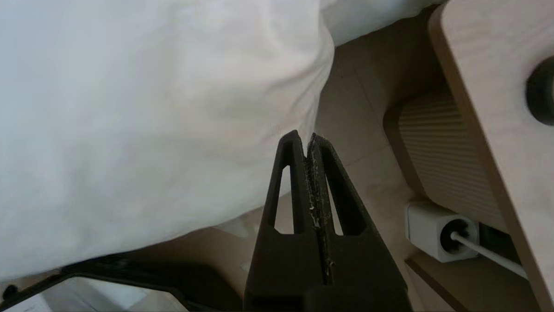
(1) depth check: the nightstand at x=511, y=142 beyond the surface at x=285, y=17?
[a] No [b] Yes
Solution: [b]
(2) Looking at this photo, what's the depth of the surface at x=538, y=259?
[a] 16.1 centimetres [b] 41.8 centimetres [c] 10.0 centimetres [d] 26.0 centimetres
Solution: [d]
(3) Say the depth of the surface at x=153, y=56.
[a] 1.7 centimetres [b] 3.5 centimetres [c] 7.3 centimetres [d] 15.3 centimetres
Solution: [d]
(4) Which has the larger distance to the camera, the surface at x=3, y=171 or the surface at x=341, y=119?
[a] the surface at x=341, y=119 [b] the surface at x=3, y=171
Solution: [a]
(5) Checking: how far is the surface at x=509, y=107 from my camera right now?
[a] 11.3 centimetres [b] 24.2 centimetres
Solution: [b]
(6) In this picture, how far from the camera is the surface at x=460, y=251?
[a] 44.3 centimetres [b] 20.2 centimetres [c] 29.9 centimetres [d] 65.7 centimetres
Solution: [d]
